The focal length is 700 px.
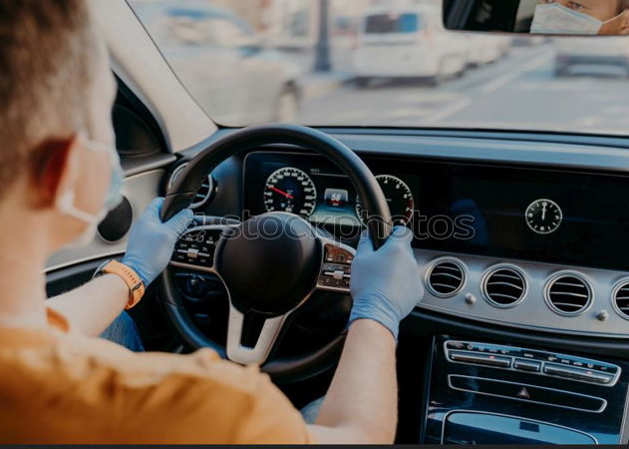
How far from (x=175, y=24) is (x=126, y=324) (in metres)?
8.09

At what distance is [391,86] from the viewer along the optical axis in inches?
565

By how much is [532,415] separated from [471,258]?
586 mm

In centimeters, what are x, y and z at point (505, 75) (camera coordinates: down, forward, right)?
(-311, 1466, 400)

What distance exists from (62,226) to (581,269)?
1.92 metres

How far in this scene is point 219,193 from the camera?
2.77 m

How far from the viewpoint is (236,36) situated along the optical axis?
988 centimetres

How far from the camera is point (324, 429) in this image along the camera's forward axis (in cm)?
123

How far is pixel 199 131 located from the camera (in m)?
3.13

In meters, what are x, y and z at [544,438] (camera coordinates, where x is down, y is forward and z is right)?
(0.72, 2.36, 0.78)

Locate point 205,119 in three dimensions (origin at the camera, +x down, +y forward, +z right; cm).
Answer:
(-47, 318, -49)

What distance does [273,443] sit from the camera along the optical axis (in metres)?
1.03

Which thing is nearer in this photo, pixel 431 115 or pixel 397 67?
pixel 431 115

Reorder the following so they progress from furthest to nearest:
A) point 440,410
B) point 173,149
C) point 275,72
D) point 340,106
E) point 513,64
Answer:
point 513,64
point 340,106
point 275,72
point 173,149
point 440,410

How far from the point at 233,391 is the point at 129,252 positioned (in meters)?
1.21

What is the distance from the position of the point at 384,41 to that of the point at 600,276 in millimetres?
12641

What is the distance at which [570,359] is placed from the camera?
2370 mm

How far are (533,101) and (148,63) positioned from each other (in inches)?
354

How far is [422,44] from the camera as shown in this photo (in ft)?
45.5

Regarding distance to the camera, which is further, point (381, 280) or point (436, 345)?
point (436, 345)

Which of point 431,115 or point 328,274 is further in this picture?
point 431,115

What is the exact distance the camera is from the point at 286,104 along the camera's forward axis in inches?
324

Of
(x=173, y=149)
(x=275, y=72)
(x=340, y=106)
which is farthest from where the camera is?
(x=340, y=106)
